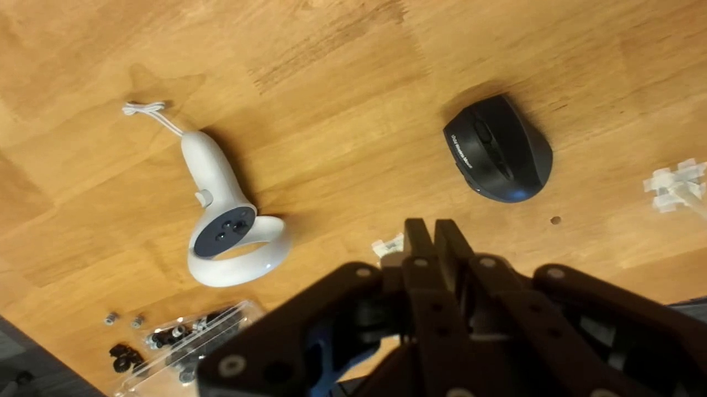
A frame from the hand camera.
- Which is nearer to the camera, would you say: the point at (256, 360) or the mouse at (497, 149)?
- The point at (256, 360)
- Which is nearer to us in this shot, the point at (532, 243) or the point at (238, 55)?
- The point at (238, 55)
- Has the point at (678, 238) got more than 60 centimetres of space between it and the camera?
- No
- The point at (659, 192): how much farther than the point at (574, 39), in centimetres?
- ~5.8 centimetres
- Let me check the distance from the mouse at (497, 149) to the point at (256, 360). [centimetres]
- ~27.4 centimetres
